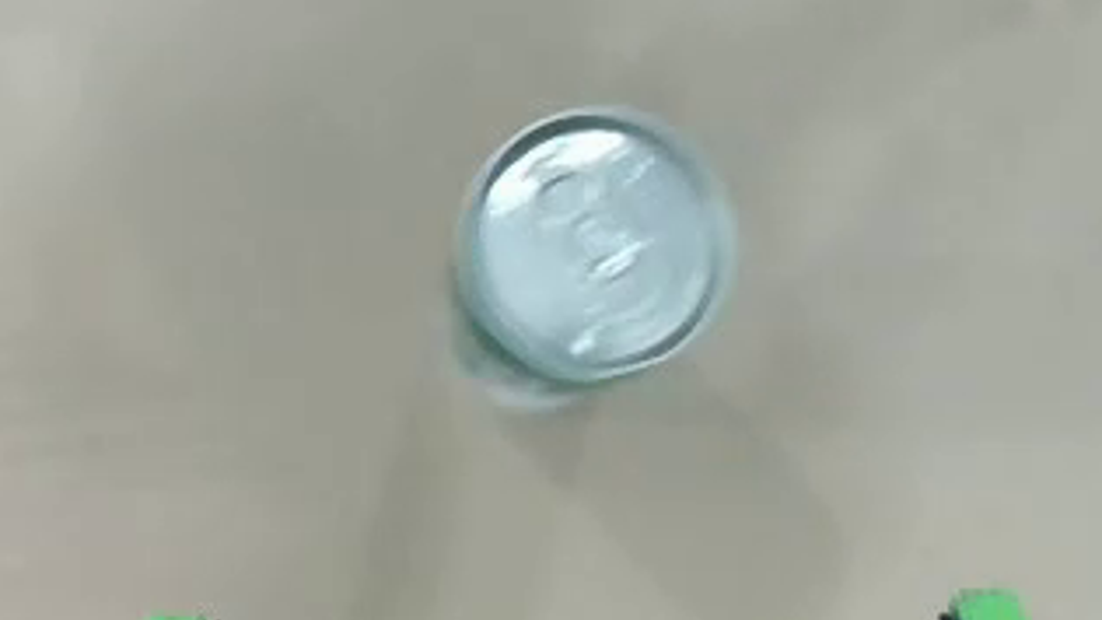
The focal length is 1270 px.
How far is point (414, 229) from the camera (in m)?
0.37
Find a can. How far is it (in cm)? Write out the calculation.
Position in the image: (596, 222)
Edges: (594, 110), (594, 387)
Size in pixels = 387 - 110 = 277 px
Physical size ≈ 5.4 cm
Distance from the camera = focal length × physical size / size in pixels = 1270 × 5.4 / 277 = 24.8 cm
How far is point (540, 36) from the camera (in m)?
0.38
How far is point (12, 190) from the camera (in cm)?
35.6
